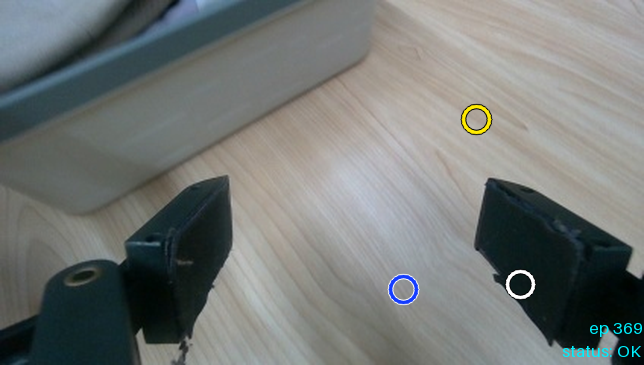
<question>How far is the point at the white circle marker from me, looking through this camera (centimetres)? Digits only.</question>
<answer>7.9</answer>
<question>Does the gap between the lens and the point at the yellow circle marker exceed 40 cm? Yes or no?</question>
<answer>no</answer>
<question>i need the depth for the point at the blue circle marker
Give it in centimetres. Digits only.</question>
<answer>16.7</answer>
